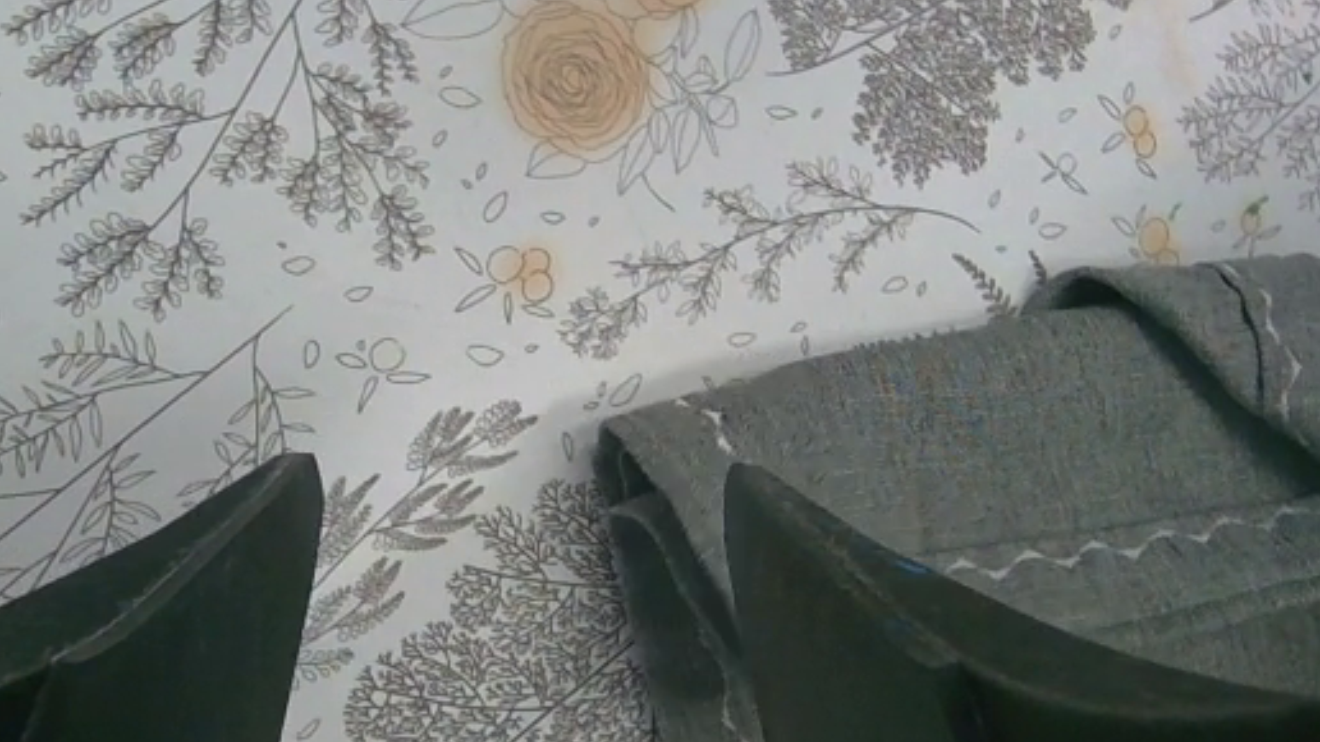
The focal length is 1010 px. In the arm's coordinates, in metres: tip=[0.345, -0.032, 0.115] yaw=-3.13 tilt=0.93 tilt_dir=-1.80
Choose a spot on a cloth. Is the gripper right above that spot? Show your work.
Cloth: pixel (1129, 456)
Where the gripper would land: (398, 440)
Offset right in the image ≈ 0.201 m
Offset up in the image ≈ -0.006 m
Image right, in the arm's axes = (cos(yaw), sin(yaw)) = (cos(-3.13), sin(-3.13)) = (-1.000, -0.012)
Image up, in the arm's axes = (-sin(yaw), cos(yaw)) = (0.012, -1.000)
Move = offset right × image right + offset up × image up = 0.201 × (-1.000, -0.012) + (-0.006) × (0.012, -1.000) = (-0.201, 0.004) m
Target = tip + move = (0.345, -0.032) + (-0.201, 0.004) = (0.144, -0.028) m
Length of the move = √((-0.201)² + 0.004²) = 0.201 m
Lined up (within 0.02 m)? 0.201 ≥ 0.02, so no
